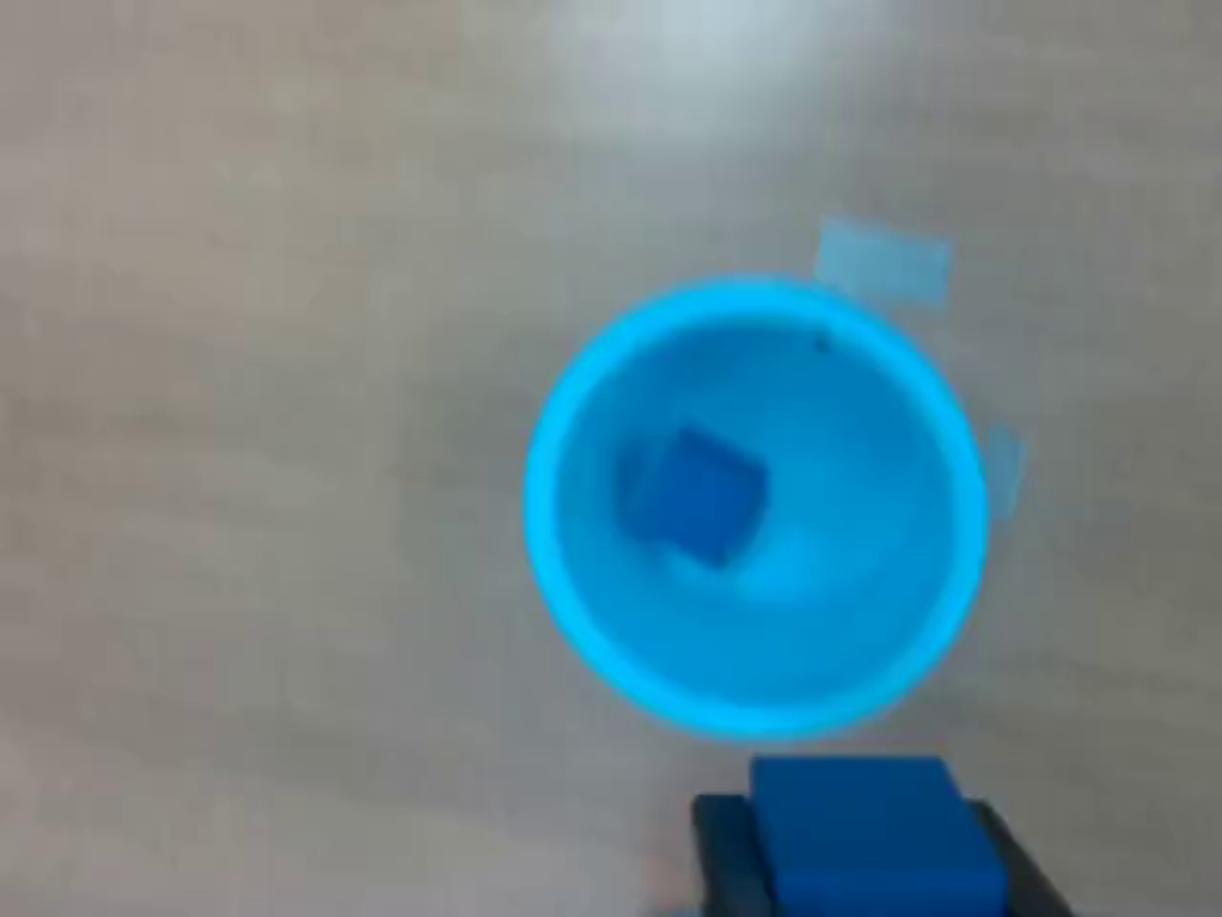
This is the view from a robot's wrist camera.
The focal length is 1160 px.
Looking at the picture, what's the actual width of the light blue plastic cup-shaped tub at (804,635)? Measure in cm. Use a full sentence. To grasp the light blue plastic cup-shaped tub at (804,635), the gripper must open about 10.1 centimetres.
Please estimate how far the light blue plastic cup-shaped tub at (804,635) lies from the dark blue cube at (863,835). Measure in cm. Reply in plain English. Straight-line distance, the light blue plastic cup-shaped tub at (804,635) to the dark blue cube at (863,835): 16.9 centimetres.
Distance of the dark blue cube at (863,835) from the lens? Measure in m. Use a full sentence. From where the picture was taken, the dark blue cube at (863,835) is about 0.132 metres away.
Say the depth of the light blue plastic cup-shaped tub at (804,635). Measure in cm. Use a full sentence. The light blue plastic cup-shaped tub at (804,635) appears at a camera distance of 30.0 centimetres.
